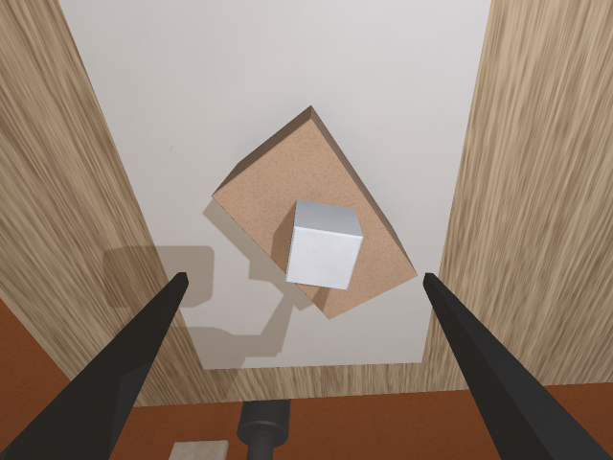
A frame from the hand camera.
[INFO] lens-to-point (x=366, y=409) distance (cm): 158.6
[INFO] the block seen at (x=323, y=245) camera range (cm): 16.9
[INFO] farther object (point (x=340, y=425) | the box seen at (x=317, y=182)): point (x=340, y=425)
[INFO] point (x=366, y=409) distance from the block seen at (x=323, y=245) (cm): 176.4
